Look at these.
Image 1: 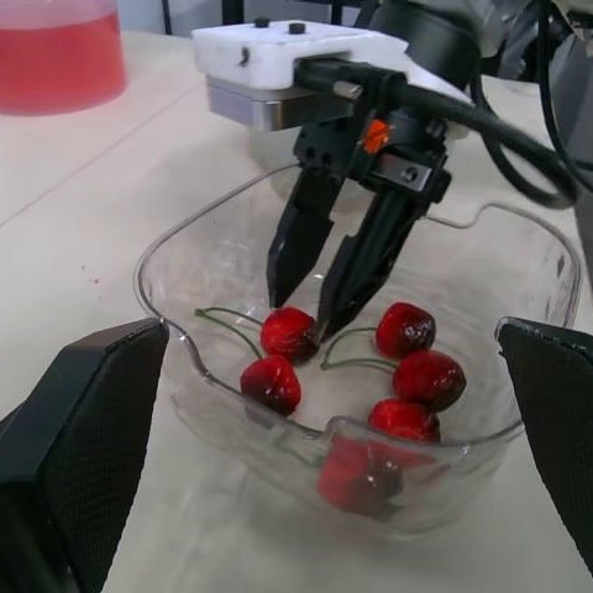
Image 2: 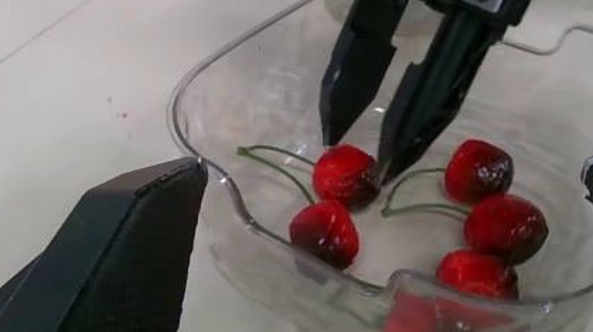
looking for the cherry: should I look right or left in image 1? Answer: Right
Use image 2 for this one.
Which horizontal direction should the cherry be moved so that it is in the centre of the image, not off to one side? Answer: Left
